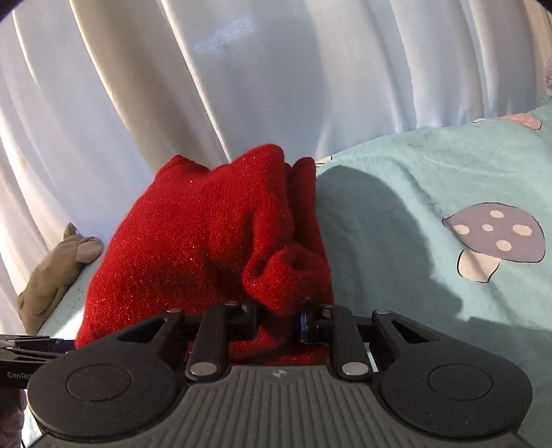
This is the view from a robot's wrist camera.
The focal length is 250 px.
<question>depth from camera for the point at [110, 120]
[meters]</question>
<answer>Estimated at 0.382 meters.</answer>
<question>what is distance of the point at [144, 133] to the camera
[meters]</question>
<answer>It's about 0.390 meters away.</answer>
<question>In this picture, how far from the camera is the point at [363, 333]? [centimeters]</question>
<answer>It's about 8.2 centimeters away.</answer>
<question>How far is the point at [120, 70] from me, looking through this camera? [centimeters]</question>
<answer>Approximately 31.2 centimeters.</answer>
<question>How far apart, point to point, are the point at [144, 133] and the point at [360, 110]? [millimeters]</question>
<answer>Just about 379 millimeters.</answer>
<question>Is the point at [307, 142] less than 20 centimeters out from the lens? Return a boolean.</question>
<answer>false</answer>
